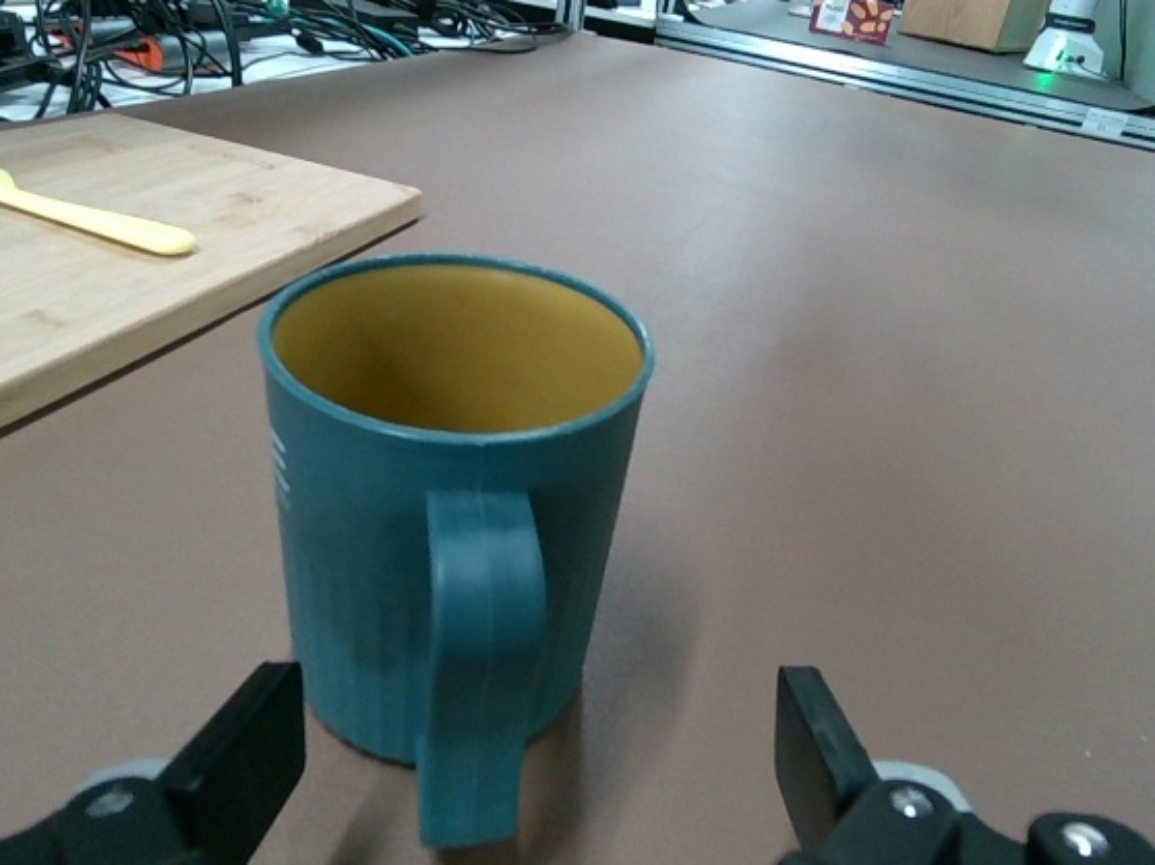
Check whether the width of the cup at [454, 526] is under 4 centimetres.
no

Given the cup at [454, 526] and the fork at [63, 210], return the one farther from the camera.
the fork

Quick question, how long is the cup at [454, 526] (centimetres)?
11.9 centimetres

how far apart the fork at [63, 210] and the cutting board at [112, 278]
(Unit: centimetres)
7.1 centimetres

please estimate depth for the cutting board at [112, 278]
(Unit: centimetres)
33.2 centimetres

